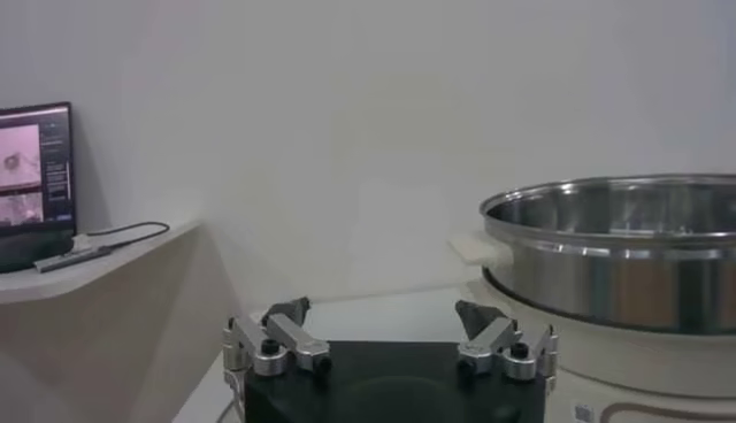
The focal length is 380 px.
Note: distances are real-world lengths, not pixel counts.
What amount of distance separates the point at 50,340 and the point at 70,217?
30.4 cm

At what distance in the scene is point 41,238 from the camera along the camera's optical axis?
539 mm

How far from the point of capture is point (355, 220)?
73.1 cm

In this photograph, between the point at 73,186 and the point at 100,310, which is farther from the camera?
the point at 100,310

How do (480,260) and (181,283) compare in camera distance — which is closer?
(480,260)

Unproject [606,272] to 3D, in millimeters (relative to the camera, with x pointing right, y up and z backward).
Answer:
(182, -42, -287)

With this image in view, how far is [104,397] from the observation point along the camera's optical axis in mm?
817

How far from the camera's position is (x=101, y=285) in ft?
2.56

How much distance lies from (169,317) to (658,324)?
815 mm

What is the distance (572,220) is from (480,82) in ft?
1.03

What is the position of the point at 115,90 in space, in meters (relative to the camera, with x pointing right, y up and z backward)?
(-0.487, 0.245, -0.724)

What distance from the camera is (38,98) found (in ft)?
2.42

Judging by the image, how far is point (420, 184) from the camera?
716 mm

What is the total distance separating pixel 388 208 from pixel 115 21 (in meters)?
0.62

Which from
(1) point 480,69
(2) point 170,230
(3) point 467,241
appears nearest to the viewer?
(3) point 467,241

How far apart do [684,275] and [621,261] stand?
38 mm

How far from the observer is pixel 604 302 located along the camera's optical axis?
29.3cm

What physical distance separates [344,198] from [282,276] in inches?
7.88

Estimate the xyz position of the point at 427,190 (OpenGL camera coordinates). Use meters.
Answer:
(0.111, 0.052, -0.717)

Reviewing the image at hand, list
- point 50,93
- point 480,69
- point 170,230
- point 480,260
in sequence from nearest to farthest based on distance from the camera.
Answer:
1. point 480,260
2. point 170,230
3. point 480,69
4. point 50,93

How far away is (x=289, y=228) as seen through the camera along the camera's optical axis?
29.15 inches

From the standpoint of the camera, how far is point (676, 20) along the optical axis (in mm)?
661

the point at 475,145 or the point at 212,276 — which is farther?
the point at 212,276
